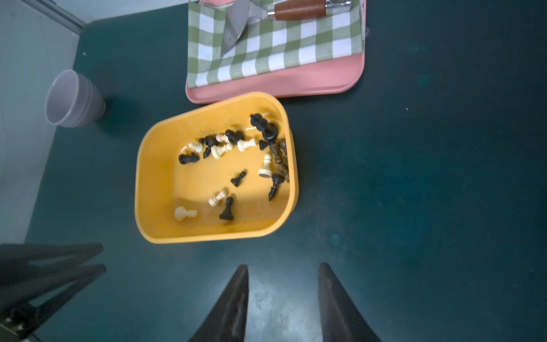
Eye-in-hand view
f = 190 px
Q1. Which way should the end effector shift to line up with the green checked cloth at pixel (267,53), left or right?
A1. left

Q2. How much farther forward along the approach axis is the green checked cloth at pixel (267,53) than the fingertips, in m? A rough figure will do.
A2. 0.29 metres

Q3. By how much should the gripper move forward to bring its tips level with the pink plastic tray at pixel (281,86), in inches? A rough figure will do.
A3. 10 inches

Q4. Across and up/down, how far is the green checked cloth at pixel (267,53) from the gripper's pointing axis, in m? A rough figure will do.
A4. left 0.02 metres, then up 0.10 metres

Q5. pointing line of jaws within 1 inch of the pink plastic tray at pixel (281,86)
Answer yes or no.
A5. no

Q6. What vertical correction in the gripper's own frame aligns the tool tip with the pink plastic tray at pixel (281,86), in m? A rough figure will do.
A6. up 0.06 metres

